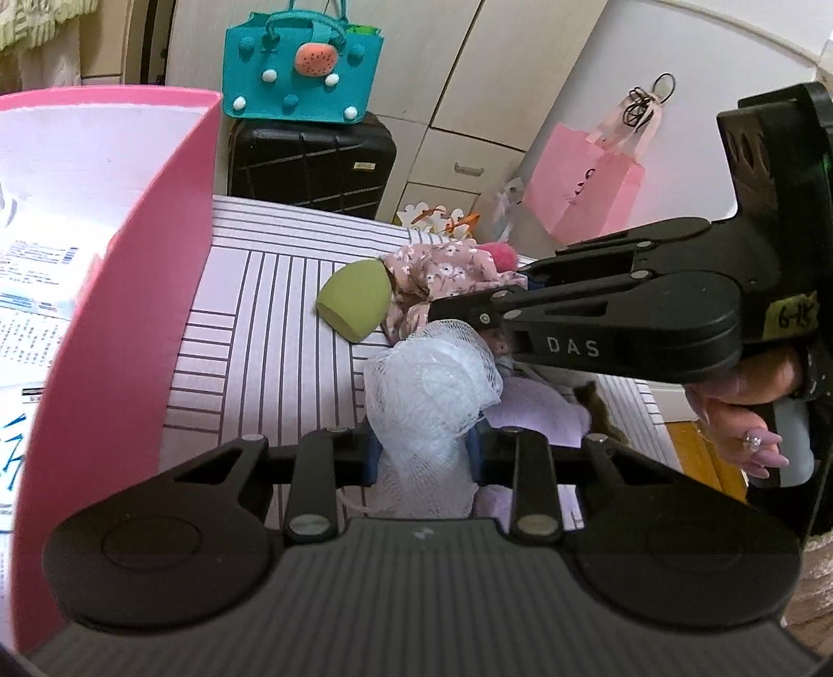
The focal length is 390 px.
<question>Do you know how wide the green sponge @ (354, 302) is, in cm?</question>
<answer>Maybe 4.6 cm.</answer>
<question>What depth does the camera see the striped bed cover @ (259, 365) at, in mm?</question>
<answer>It's about 194 mm away.</answer>
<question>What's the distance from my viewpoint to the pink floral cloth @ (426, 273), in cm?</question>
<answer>It's 19.9 cm away.</answer>
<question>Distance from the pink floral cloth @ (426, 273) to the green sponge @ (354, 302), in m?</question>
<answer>I get 0.045 m.</answer>
